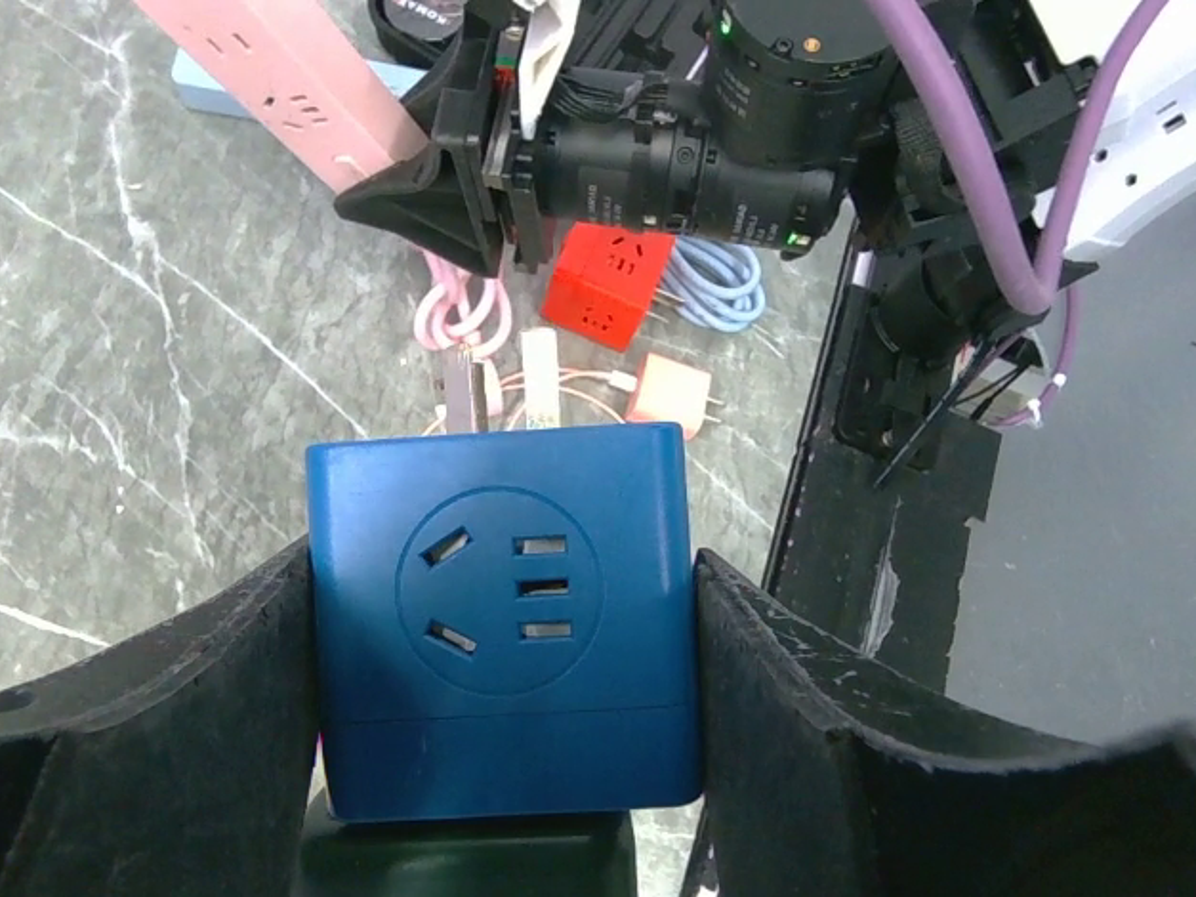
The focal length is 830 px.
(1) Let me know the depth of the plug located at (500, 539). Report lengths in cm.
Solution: Around 12.2 cm.
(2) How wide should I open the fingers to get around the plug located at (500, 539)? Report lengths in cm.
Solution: Around 5.6 cm.
